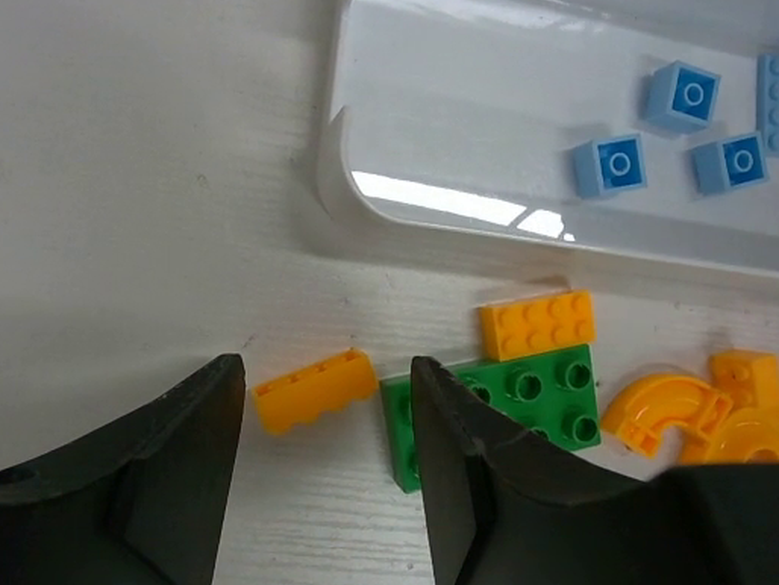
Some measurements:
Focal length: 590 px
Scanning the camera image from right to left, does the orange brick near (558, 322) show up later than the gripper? no
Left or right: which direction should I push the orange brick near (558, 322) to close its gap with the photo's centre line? left
